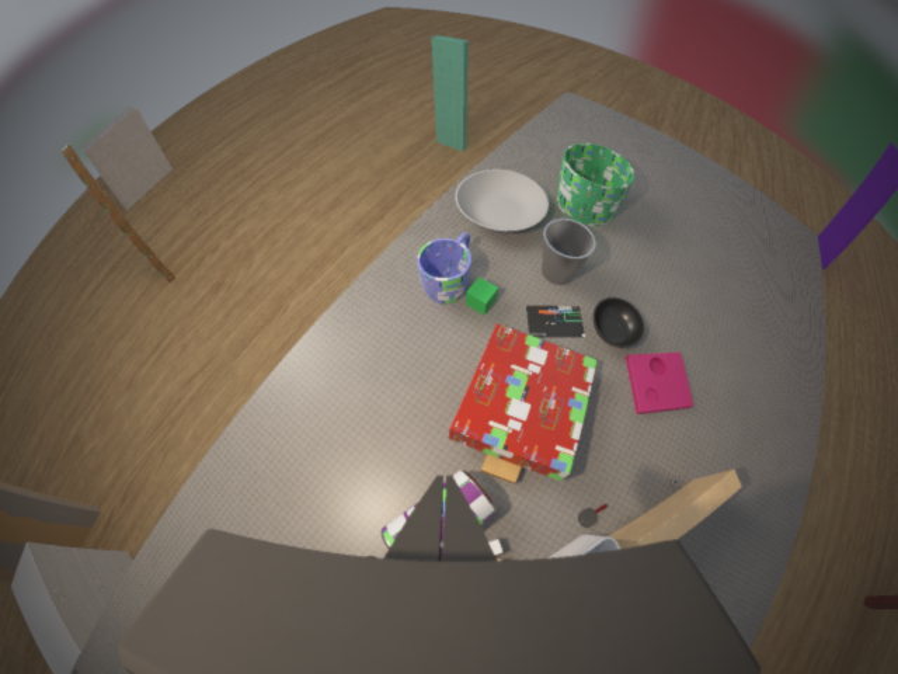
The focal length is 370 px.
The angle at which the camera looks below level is 63°.
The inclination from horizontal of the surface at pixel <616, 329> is 0°.
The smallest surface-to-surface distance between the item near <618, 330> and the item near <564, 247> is 2.2 inches.
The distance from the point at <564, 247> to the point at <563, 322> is 5.0 inches.
